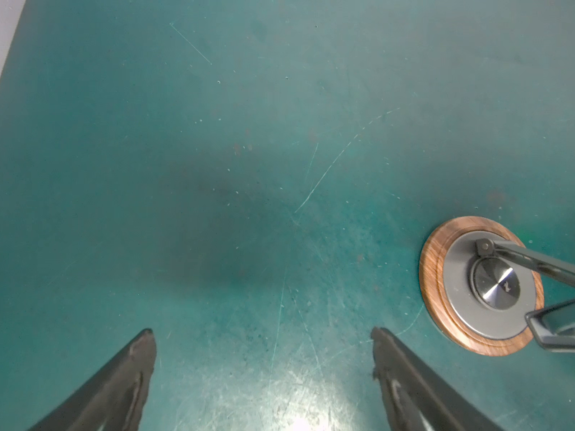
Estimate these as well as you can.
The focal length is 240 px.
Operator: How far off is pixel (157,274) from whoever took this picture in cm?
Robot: 15.7
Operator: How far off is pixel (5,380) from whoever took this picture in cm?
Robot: 13.1
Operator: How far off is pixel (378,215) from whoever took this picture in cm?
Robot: 19.5
